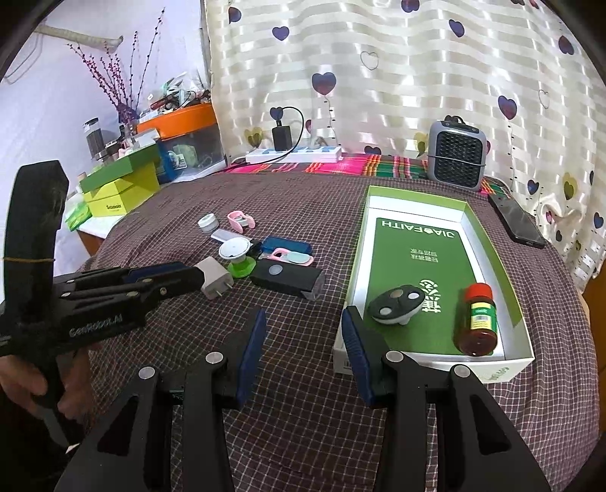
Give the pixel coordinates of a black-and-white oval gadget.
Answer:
(396, 305)

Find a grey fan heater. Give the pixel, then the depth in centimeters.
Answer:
[456, 153], 32.6 centimeters

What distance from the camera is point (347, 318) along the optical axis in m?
0.110

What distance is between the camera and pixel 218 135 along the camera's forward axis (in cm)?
65.1

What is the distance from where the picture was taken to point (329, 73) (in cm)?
45.0

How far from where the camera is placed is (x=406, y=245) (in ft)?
0.809

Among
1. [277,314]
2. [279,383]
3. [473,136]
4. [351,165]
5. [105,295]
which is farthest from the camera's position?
[351,165]

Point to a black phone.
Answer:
[517,221]

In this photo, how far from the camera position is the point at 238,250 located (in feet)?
0.743

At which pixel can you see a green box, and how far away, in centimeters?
(489, 242), 18.8 centimeters

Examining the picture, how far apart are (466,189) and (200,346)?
1.573 ft

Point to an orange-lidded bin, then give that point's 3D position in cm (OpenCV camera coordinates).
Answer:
(189, 140), at (-32.9, -33.4, 57.3)

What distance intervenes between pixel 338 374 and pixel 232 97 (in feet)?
2.442

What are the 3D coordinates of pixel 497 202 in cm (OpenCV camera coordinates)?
(36.2, -9.6, 31.0)

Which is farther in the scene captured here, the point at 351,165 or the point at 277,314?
the point at 351,165

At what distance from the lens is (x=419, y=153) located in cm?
51.7

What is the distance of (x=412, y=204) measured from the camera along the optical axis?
0.290 m

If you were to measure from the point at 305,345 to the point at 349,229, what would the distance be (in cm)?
16.8

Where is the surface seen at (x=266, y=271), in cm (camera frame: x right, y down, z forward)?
(-3.3, 1.7, 21.4)

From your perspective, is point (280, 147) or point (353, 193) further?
point (280, 147)

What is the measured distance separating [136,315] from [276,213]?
0.265 meters

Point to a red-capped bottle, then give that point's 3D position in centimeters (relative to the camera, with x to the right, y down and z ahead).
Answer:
[479,322], at (12.4, 4.8, 12.3)

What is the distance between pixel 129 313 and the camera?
96 millimetres
